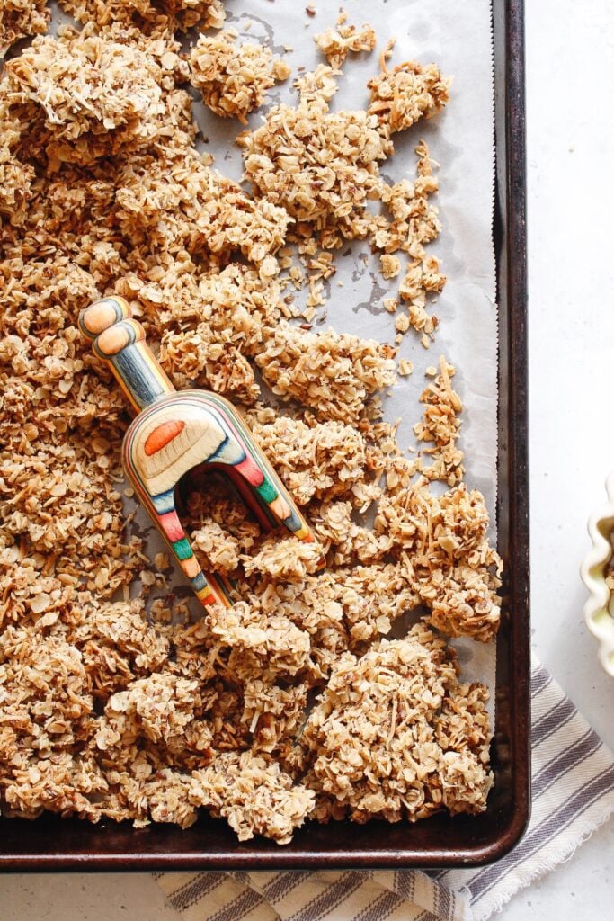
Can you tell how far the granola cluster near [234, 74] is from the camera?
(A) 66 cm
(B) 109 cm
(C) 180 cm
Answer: (A) 66 cm
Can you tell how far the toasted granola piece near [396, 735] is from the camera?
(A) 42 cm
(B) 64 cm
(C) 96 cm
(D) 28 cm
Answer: (B) 64 cm
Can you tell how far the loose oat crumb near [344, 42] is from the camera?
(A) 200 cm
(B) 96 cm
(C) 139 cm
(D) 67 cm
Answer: (D) 67 cm
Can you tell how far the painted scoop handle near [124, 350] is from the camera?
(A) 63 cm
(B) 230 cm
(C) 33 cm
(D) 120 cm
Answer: (A) 63 cm
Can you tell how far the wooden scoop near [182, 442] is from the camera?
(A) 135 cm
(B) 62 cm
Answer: (B) 62 cm
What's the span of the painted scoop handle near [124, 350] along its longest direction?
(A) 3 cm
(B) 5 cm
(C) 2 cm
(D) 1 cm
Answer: (B) 5 cm
